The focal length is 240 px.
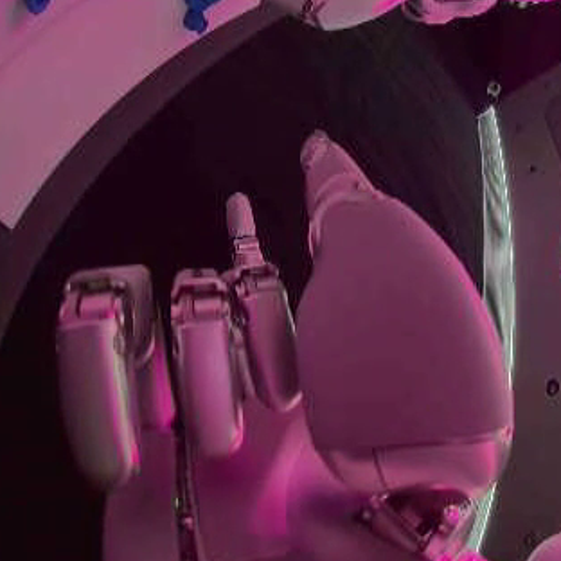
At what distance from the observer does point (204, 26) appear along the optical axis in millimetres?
190

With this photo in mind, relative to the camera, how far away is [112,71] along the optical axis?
0.152 metres

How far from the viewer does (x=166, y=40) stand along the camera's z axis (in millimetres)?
184

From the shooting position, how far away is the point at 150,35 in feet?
0.524
